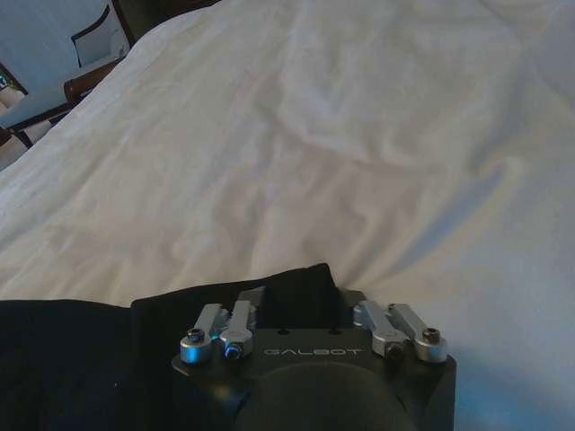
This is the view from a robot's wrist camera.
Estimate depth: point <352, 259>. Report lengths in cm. 22.4
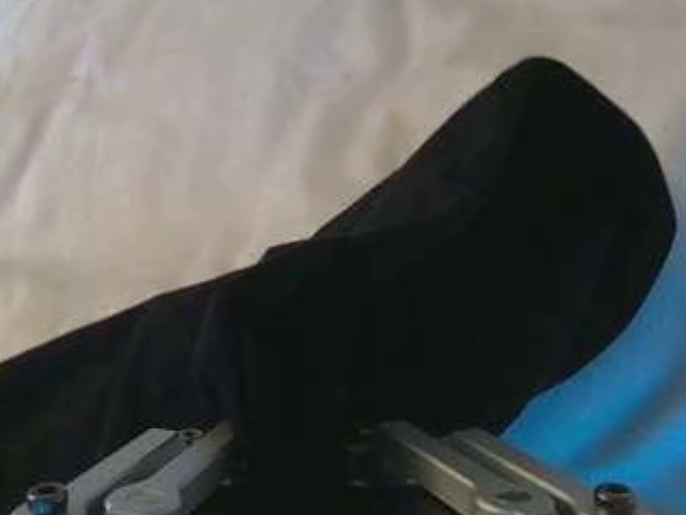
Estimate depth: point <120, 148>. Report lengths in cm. 50.1
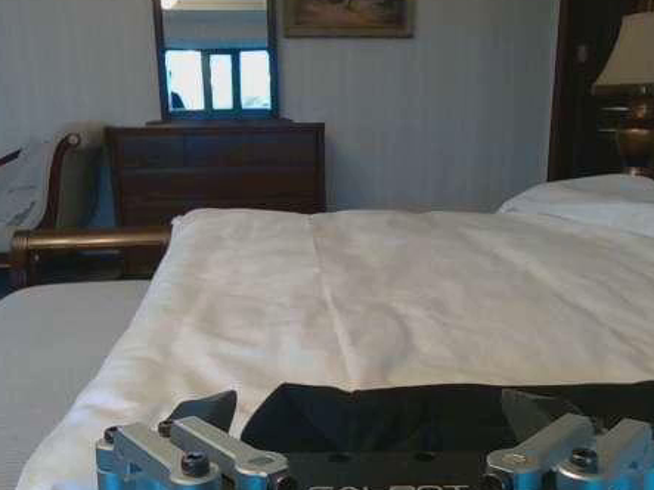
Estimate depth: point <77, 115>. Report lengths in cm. 350.8
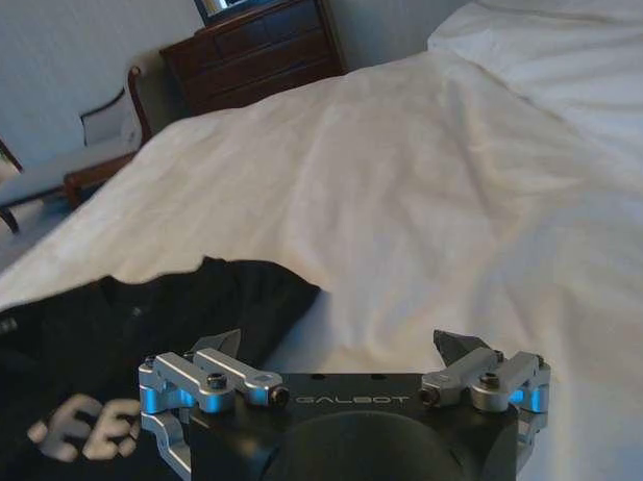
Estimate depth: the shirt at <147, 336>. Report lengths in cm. 45.7
